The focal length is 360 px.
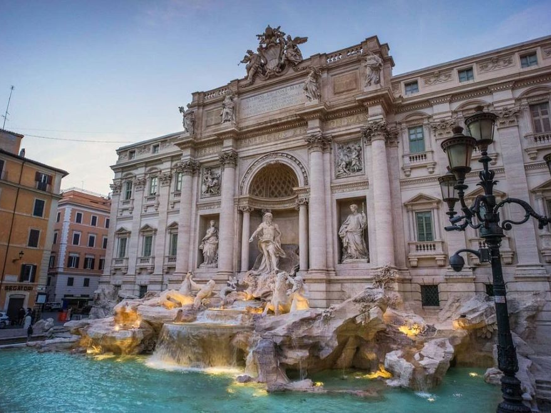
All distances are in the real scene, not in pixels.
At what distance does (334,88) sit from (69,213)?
97.2ft

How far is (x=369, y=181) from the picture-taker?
655 inches

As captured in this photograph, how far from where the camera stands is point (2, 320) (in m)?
20.1

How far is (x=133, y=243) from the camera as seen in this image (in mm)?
23933

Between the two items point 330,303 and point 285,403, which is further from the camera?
point 330,303

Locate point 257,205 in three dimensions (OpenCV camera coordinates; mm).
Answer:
(-1032, -56, 20181)

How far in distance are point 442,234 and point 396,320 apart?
4.77 metres

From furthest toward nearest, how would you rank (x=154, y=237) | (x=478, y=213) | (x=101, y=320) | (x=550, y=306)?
1. (x=154, y=237)
2. (x=101, y=320)
3. (x=550, y=306)
4. (x=478, y=213)

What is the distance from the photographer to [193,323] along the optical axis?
1336 cm

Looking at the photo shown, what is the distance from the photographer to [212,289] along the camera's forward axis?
55.3 feet

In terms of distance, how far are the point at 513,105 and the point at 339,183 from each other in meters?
8.17

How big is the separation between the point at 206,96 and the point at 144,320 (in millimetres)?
14613

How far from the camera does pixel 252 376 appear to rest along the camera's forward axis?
34.2 ft

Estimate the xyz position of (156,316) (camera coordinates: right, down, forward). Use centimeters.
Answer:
(-474, 437, 1438)

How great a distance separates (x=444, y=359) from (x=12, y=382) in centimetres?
1166

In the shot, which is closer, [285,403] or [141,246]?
[285,403]

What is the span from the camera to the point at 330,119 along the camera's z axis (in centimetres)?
1836

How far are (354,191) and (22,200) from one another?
22948 mm

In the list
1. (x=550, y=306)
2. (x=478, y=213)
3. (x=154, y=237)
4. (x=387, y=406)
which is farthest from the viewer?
(x=154, y=237)

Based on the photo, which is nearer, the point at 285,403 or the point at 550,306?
the point at 285,403

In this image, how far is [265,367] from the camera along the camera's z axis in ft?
33.1

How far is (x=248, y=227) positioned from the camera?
1965cm

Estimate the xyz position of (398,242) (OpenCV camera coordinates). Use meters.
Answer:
(5.46, 1.60, 15.73)
